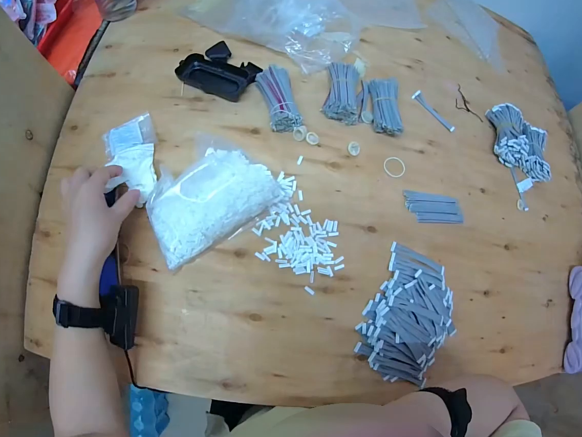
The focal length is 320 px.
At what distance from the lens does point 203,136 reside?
16.14 inches

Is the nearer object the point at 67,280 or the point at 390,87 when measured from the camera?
the point at 67,280

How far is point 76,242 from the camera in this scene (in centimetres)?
25.2

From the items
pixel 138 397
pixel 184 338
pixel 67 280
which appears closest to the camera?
pixel 67 280

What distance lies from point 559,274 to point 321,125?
546 millimetres

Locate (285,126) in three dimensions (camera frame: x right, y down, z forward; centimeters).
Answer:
(-0.7, -12.3, 40.8)

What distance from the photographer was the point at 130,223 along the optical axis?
0.371m

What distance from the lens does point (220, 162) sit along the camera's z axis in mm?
371

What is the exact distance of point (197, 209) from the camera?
34.4 centimetres

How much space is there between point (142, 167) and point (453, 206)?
0.439 metres

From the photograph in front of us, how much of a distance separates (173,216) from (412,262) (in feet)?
1.007

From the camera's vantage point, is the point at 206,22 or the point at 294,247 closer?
the point at 294,247

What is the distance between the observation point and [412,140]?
450mm

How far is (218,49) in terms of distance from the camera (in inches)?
17.32

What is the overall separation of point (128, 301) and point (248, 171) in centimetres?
20.4

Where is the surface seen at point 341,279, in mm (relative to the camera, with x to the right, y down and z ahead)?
(64, 76, 387)

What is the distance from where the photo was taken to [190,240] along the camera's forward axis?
0.345 meters

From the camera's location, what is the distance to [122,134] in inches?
15.24

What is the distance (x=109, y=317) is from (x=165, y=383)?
0.404ft

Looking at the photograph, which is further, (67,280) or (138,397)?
(138,397)

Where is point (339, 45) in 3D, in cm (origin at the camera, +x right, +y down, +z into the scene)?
(8.4, -28.7, 46.3)

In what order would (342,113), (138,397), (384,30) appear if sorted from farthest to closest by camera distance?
1. (138,397)
2. (384,30)
3. (342,113)

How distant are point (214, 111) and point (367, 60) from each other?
0.919ft
